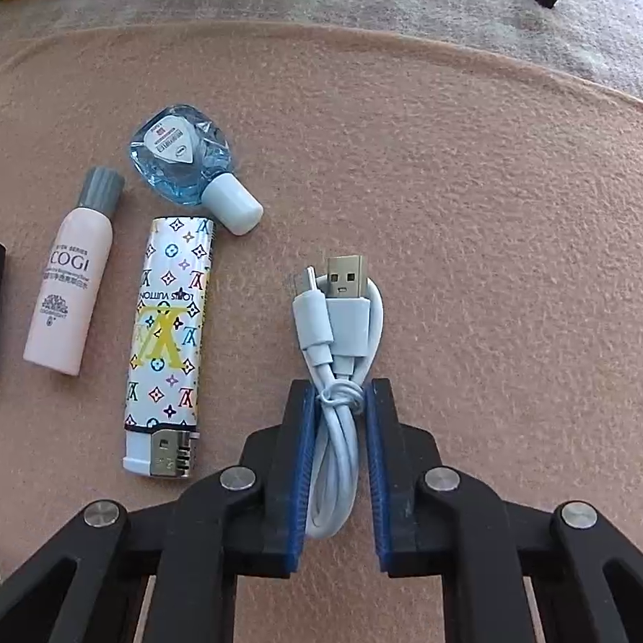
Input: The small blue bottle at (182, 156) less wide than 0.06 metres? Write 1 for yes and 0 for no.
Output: 1
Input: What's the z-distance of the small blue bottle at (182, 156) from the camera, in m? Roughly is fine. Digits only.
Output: 0.14
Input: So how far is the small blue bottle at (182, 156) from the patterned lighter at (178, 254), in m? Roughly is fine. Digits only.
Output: 0.03
